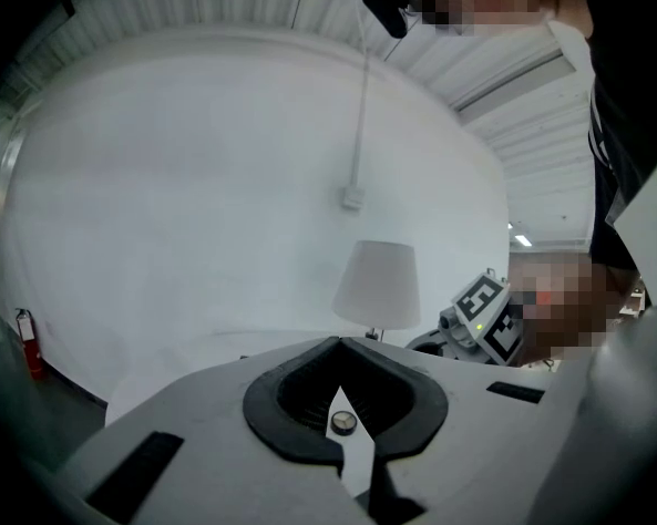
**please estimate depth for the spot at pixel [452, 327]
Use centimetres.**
17.2

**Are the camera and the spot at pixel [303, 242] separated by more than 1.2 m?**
No

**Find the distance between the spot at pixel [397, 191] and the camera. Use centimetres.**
76.6

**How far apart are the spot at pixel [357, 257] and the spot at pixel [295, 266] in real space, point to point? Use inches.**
13.1

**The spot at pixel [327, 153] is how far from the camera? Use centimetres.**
64.9

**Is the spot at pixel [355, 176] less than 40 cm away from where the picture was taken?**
No

